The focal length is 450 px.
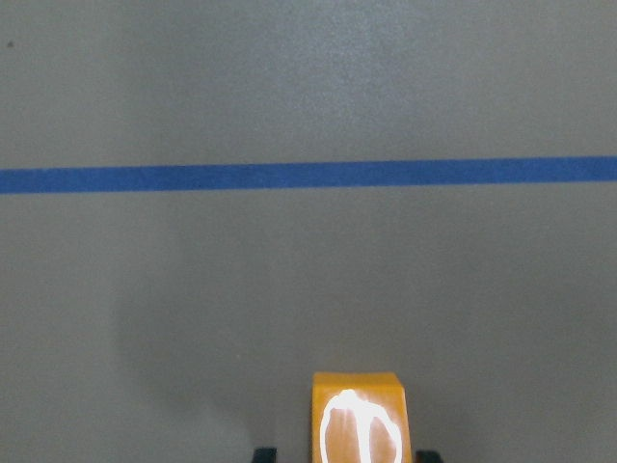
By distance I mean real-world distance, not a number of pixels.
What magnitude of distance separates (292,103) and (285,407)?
0.117 metres

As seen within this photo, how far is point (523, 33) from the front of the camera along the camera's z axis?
0.578ft

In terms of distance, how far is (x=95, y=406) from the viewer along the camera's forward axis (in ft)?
0.561

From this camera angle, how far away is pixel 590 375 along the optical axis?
0.548 feet

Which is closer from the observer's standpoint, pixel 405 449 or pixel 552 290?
pixel 405 449

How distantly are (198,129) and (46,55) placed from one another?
7.0cm

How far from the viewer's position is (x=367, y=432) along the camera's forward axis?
140 millimetres

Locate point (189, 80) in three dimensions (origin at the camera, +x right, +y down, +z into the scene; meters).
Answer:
(-0.048, -0.060, 0.178)

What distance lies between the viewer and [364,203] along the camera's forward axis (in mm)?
173

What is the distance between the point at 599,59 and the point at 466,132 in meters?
0.060

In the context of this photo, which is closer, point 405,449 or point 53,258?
point 405,449

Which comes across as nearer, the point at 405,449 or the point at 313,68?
the point at 405,449

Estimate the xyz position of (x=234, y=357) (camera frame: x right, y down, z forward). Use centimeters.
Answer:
(-2.9, 4.9, 17.1)

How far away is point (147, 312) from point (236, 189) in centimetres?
5.9

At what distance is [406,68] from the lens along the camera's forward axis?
17.6cm

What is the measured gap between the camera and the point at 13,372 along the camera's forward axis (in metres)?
0.173

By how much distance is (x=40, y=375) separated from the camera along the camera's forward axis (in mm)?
172

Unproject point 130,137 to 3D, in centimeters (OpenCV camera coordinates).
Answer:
(-7.1, -3.7, 17.7)

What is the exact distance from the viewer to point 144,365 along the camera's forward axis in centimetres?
17.2

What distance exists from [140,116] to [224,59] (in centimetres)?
4.0

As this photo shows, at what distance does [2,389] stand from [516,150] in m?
0.220
